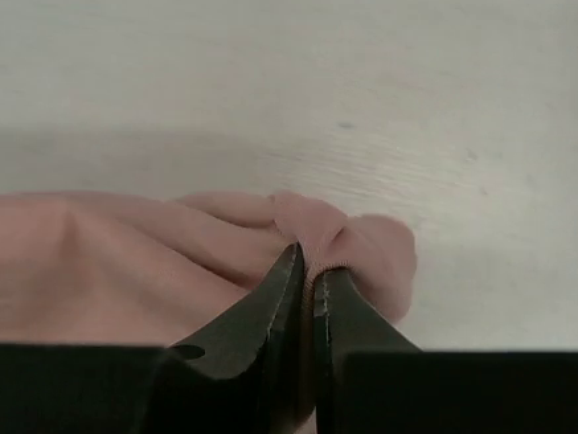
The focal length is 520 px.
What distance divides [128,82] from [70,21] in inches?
2.50

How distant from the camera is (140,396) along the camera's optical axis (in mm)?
34

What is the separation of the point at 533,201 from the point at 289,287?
0.858ft

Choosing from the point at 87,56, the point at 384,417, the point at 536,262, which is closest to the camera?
the point at 384,417

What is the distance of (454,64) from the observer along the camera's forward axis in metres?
0.331

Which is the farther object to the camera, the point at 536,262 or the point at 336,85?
the point at 336,85

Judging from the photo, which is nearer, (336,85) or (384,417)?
(384,417)

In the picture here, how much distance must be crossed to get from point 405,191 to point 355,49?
10.1 cm

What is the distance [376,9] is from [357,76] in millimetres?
47

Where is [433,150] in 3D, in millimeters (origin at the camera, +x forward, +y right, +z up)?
(330, 94, 44)

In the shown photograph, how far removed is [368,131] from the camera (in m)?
0.338

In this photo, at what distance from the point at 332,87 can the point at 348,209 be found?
0.269ft

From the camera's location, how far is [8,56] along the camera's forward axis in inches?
15.03

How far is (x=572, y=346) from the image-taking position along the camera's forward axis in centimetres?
31.1

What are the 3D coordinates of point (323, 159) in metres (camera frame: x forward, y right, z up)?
(0.342, 0.023, 0.038)

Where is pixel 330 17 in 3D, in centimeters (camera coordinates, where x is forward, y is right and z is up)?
(34.5, 2.8, 13.5)

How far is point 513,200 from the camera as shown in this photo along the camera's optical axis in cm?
32.1

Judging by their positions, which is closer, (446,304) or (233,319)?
(233,319)

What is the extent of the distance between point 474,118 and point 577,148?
0.069 metres

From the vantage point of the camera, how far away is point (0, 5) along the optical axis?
38.5 centimetres

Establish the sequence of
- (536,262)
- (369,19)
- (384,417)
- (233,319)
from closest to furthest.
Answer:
(384,417) → (233,319) → (536,262) → (369,19)

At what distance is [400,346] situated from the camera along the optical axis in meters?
0.080

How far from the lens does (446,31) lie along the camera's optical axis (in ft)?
1.090
